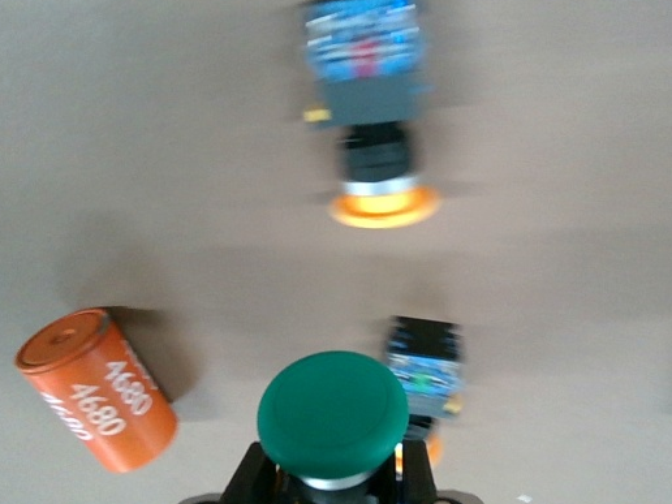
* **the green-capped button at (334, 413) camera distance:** 12.1 cm
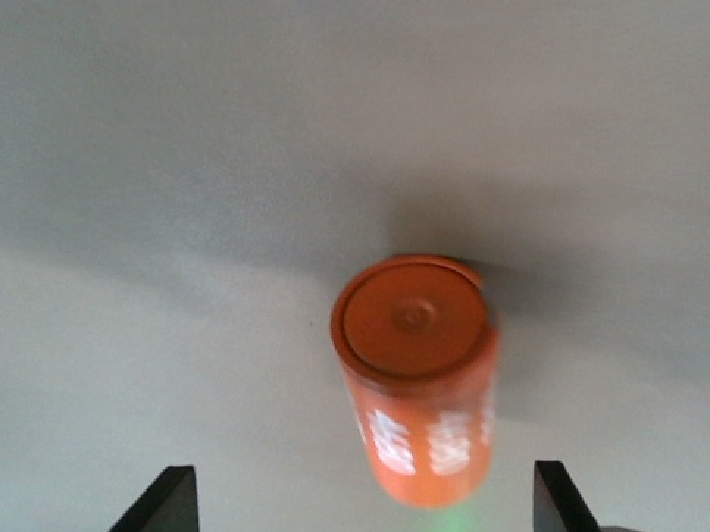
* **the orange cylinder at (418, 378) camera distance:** 14.1 cm
